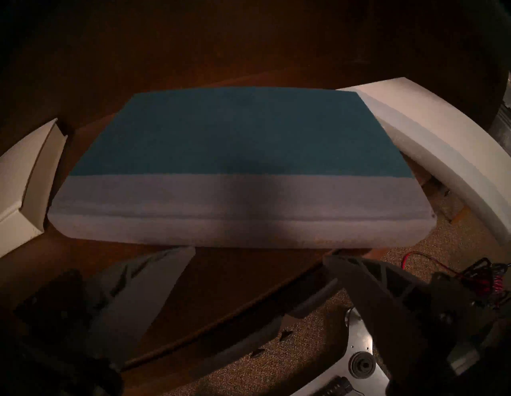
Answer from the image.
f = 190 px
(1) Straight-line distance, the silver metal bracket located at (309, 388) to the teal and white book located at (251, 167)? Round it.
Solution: Around 31 in.
